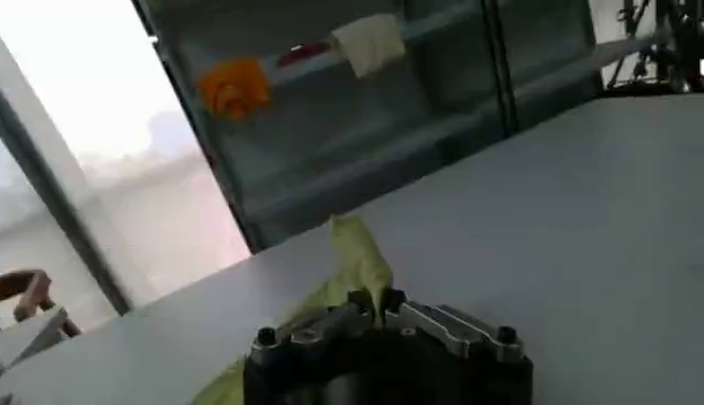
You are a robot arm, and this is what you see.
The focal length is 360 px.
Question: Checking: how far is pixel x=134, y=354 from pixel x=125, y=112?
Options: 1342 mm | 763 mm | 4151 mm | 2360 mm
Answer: 1342 mm

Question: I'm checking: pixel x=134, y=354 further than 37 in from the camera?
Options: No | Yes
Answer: No

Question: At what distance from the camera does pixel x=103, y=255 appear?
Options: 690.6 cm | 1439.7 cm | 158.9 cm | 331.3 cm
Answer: 158.9 cm

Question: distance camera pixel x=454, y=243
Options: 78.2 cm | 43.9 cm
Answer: 43.9 cm

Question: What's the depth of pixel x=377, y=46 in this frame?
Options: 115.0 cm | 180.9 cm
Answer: 115.0 cm

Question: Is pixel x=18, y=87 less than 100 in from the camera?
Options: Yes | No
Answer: Yes

